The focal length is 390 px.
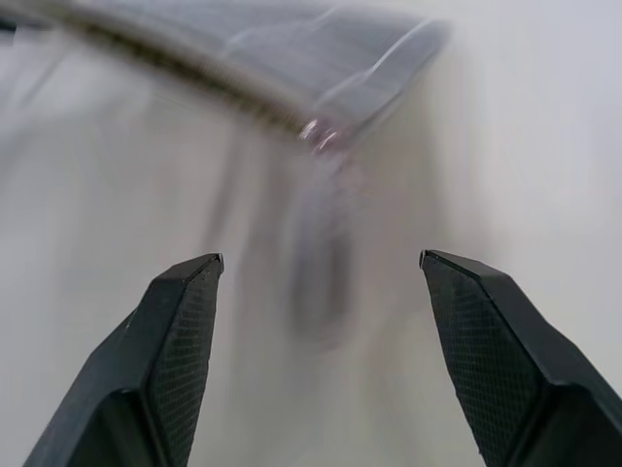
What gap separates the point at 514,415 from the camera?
6.2 centimetres

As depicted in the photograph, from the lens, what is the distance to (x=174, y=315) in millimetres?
66

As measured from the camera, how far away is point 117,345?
6.1cm

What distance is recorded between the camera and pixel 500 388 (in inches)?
2.56

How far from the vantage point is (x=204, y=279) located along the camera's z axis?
0.086 meters

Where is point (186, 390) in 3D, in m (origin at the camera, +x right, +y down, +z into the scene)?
(-0.022, 0.029, 0.070)

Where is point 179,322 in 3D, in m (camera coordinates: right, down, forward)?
(-0.022, 0.016, 0.067)

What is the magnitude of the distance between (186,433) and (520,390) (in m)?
0.058

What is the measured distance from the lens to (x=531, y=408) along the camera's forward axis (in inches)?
2.31

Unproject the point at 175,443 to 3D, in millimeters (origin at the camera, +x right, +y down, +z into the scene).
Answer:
(-22, 36, 65)

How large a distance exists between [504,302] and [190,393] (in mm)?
60

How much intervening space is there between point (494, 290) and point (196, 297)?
2.27 inches

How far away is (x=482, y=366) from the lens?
0.231ft

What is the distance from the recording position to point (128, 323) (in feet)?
0.213

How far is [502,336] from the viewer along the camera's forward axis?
64mm
